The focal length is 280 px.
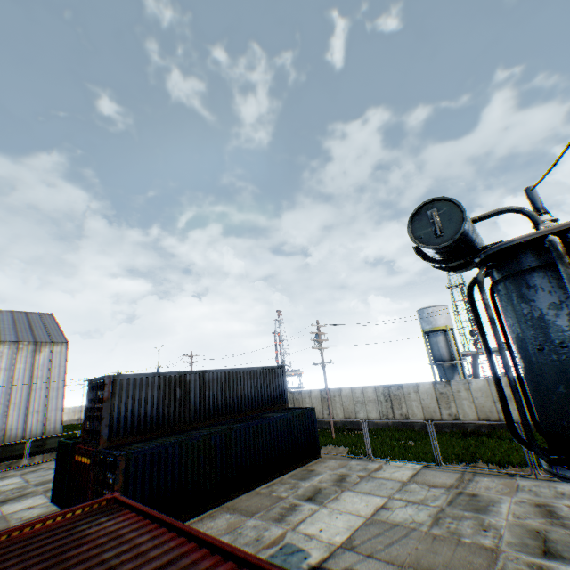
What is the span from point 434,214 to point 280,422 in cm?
1559

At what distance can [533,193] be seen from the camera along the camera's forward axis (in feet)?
14.4

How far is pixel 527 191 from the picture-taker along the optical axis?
444cm

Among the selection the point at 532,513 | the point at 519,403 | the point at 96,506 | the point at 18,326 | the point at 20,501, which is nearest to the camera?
the point at 519,403

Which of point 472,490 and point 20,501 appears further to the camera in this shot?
point 20,501

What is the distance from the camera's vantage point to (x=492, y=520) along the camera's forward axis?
9297 mm

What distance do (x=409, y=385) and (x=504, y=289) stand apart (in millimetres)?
22732

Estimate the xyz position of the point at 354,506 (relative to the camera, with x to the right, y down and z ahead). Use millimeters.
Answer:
(2728, 8748, 11266)

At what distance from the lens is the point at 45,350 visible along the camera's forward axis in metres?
31.0

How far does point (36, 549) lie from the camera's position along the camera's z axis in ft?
14.7

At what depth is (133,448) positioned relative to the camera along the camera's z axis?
11953 mm

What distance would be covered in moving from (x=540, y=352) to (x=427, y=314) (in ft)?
132

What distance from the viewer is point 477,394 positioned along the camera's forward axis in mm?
20641

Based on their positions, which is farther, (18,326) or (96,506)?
(18,326)

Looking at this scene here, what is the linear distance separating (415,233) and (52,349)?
129 ft

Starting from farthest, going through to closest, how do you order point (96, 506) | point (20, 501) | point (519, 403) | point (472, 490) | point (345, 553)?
point (20, 501), point (472, 490), point (345, 553), point (96, 506), point (519, 403)

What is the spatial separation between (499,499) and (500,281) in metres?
11.5

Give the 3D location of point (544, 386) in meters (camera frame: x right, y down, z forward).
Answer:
(3.17, 1.24, 3.48)

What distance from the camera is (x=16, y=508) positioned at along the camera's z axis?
49.1 feet

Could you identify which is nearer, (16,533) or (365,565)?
(16,533)

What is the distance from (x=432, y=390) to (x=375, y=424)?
593 centimetres

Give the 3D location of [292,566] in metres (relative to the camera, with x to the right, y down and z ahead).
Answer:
(0.21, 7.97, 8.05)

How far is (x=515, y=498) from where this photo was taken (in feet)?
34.7
